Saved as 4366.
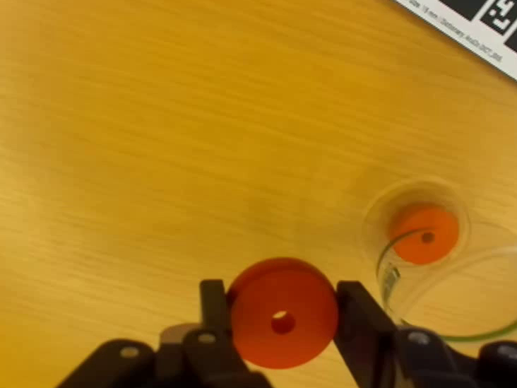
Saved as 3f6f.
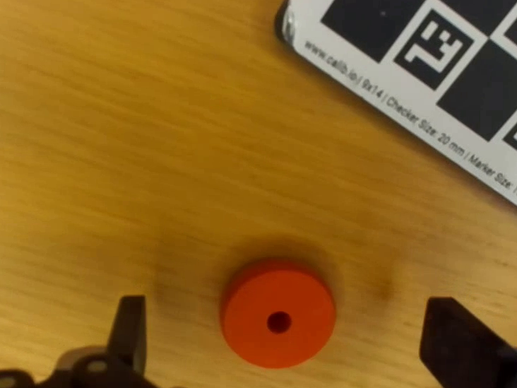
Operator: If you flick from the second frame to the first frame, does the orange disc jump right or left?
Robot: Right.
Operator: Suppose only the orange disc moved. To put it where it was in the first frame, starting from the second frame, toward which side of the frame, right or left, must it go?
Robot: Right.
